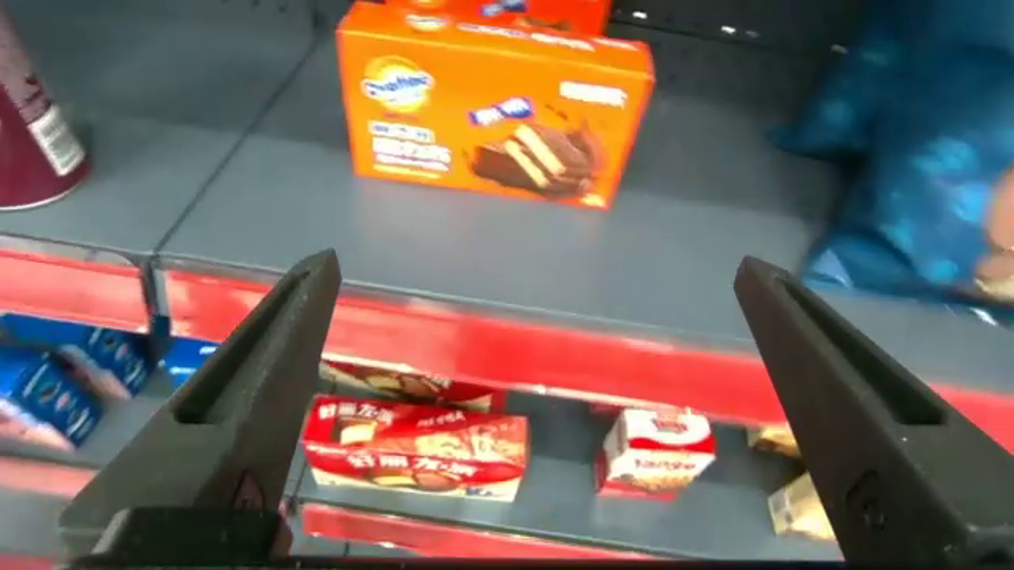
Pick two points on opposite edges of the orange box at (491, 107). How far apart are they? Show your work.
Actual size ≈ 17.9 cm
Edge pixels: (344, 86), (636, 128)
Apparent size = √((636 − 344)² + (128 − 86)²) = 295 px
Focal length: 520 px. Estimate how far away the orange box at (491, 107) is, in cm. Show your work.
Depth = focal length × actual size / apparent size = 520 × 17.9 / 295 = 31.6 cm
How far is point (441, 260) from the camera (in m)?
0.319
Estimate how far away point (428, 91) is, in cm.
30.7
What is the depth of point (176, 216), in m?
0.315
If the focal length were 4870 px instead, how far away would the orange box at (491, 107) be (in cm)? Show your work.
Depth = focal length × actual size / apparent size = 4870 × 17.9 / 295 = 295.5 cm
